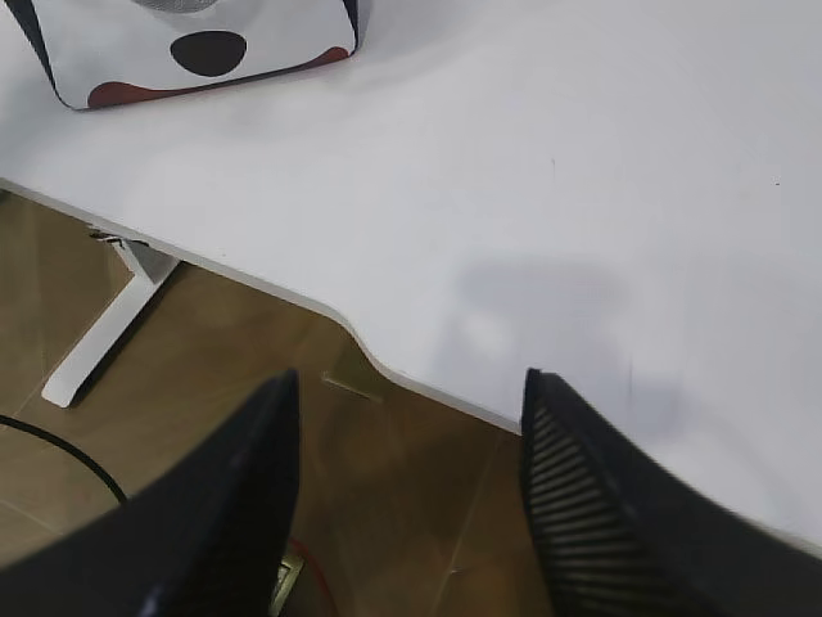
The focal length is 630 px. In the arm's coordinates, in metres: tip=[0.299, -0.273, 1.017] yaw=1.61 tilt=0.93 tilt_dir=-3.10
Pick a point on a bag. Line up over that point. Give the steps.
Bag: pixel (109, 52)
Spot straight below the gripper: (405, 552)
Offset right in the picture ≈ -0.209 m
Offset up in the picture ≈ 0.338 m
Picture right, in the arm's axes = (cos(yaw), sin(yaw)) = (cos(1.61), sin(1.61)) = (-0.039, 0.999)
Picture up, in the arm's axes = (-sin(yaw), cos(yaw)) = (-0.999, -0.039)
Move = offset right × picture right + offset up × picture up = -0.209 × (-0.039, 0.999) + 0.338 × (-0.999, -0.039) = (-0.330, -0.222) m
Goal = tip + move = (0.299, -0.273) + (-0.330, -0.222) = (-0.031, -0.495) m
Length of the move = √((-0.330)² + (-0.222)²) = 0.398 m
Already lined up (within 0.02 m)? 0.398 ≥ 0.02, so no
